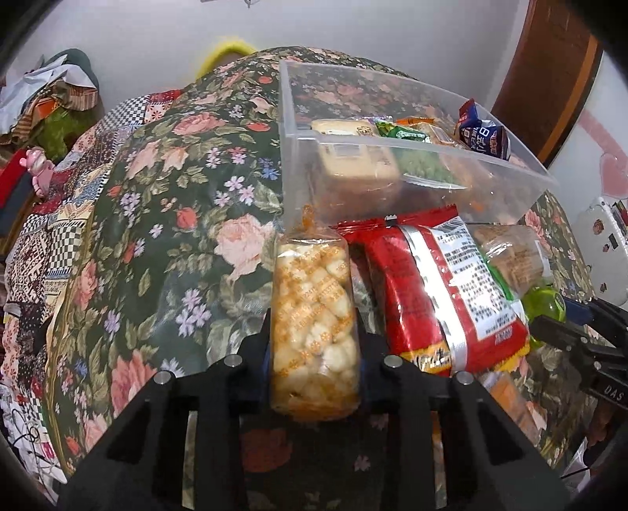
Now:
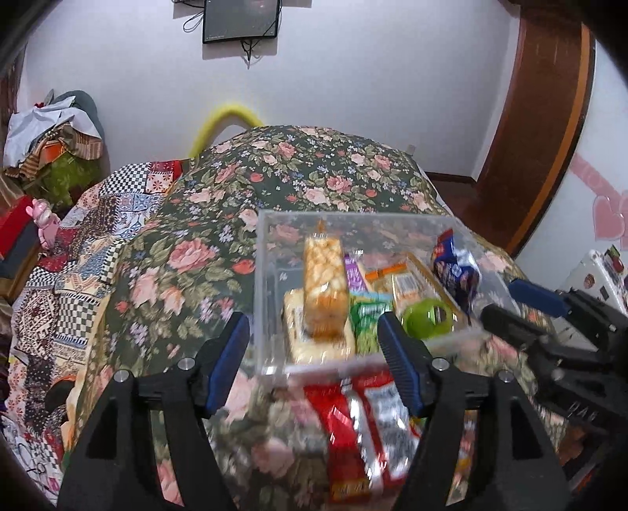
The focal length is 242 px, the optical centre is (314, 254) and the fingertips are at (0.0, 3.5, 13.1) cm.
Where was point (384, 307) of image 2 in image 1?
[424, 138]
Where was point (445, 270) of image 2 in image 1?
[472, 134]
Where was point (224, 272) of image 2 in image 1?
[236, 128]
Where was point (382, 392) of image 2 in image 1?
[446, 226]
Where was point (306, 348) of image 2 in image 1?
[342, 163]
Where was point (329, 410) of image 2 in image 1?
[377, 240]
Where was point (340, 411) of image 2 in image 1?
[393, 242]
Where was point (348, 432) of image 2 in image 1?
[409, 268]
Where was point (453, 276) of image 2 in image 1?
[482, 137]
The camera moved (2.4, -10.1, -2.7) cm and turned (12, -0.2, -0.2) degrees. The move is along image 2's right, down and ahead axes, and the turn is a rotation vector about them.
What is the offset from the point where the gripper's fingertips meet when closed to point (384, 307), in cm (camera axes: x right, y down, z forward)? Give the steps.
Same point in image 1: (424, 138)
Lens distortion: too large to triangulate
Depth ≈ 20.3 cm
Right of the camera ≈ 6.2 cm
Down from the camera ≈ 4.7 cm
From the fingertips = (right, down, depth) - fingertips = (6.2, 4.7, 20.3) - (0.0, 3.5, 13.1) = (6.2, 1.2, 7.2) cm
Would the fingertips close on that exact spot? no
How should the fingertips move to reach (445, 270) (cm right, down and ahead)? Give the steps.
Same point in image 1: (472, 134)
Lens distortion: too large to triangulate
Depth ≈ 23.6 cm
Right of the camera ≈ 14.2 cm
Down from the camera ≈ 1.7 cm
From the fingertips = (right, down, depth) - fingertips = (14.2, 1.7, 23.6) - (0.0, 3.5, 13.1) = (14.2, -1.8, 10.5) cm
Would the fingertips close on that exact spot? no
